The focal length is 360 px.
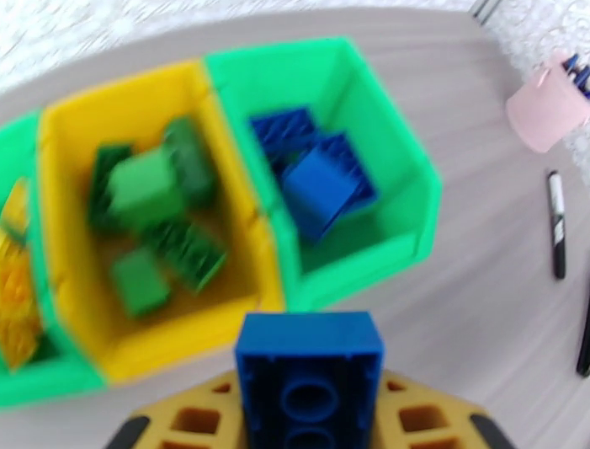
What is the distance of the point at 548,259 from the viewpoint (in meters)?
0.320

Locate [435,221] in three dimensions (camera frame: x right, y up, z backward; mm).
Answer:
(99, 2, -236)

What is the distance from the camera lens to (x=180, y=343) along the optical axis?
188 mm

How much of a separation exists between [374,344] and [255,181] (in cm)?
13.7

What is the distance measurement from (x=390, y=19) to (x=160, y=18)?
0.295 metres

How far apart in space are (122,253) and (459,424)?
0.236m

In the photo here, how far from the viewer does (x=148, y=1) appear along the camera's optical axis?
11.39 inches

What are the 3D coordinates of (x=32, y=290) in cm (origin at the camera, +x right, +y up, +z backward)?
(-16.1, -4.1, -16.4)

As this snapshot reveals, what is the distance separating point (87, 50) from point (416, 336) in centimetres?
44.0

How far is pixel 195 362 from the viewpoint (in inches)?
8.74

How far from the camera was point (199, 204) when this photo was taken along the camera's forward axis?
0.245 meters

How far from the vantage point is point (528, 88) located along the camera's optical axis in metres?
0.344

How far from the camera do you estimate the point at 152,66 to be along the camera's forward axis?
11.73 inches

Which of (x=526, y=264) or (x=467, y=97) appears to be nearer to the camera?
(x=526, y=264)

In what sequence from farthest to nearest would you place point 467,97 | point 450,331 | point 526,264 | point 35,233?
point 467,97 > point 526,264 > point 450,331 > point 35,233

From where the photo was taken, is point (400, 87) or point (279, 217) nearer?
point (279, 217)

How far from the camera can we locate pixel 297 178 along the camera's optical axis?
22.1cm
